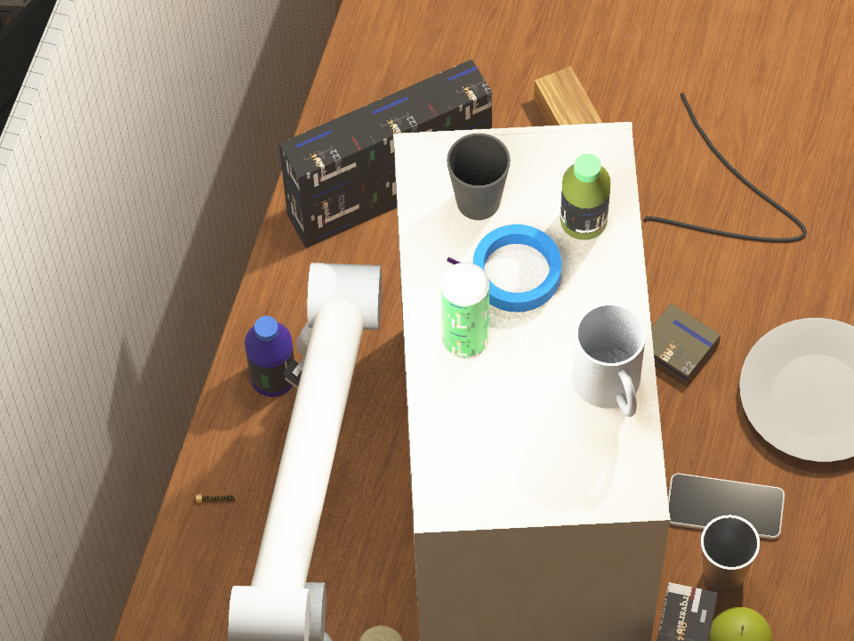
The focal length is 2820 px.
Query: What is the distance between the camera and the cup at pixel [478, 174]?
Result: 11 feet
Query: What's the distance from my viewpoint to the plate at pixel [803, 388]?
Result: 12 feet
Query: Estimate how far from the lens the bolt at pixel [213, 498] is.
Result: 12 feet
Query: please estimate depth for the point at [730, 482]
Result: 12 feet
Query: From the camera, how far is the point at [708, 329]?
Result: 12 feet
